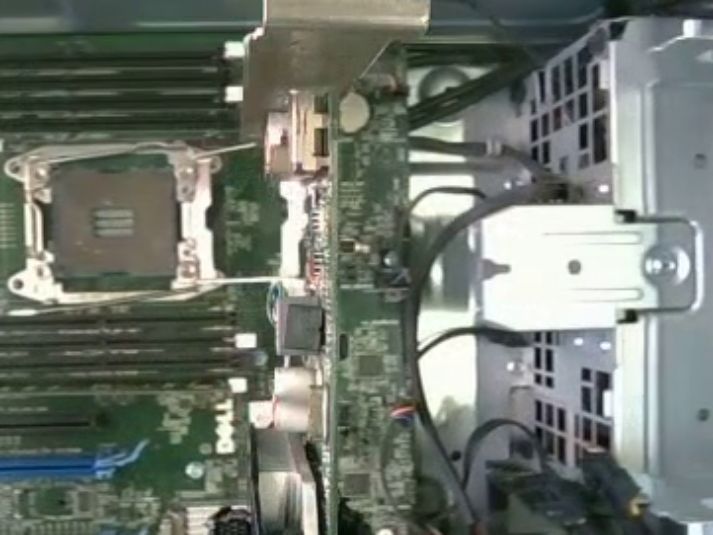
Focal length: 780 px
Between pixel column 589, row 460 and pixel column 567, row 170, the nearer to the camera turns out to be pixel column 589, row 460.
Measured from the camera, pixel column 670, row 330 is 321 millimetres away.
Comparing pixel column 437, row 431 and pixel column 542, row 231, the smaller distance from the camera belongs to pixel column 542, row 231.
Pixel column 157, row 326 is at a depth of 364 millimetres.
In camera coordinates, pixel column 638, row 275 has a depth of 318 millimetres.
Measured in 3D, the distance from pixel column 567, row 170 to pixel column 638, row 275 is 67 millimetres.
